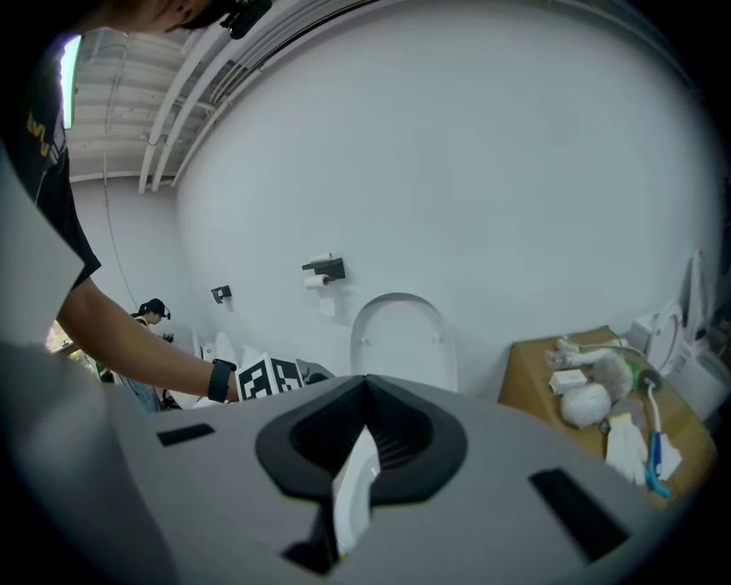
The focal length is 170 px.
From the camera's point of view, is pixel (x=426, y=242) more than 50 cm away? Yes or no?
yes
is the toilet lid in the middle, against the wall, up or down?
it's up
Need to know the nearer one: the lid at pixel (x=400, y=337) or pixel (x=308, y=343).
the lid at pixel (x=400, y=337)
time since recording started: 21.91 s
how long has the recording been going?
it's been going for 21.91 seconds.
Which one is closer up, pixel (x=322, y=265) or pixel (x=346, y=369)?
pixel (x=322, y=265)
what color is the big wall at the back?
white
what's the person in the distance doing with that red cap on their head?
the cap is black, not red
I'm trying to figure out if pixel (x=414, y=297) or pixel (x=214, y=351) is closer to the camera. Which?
pixel (x=414, y=297)
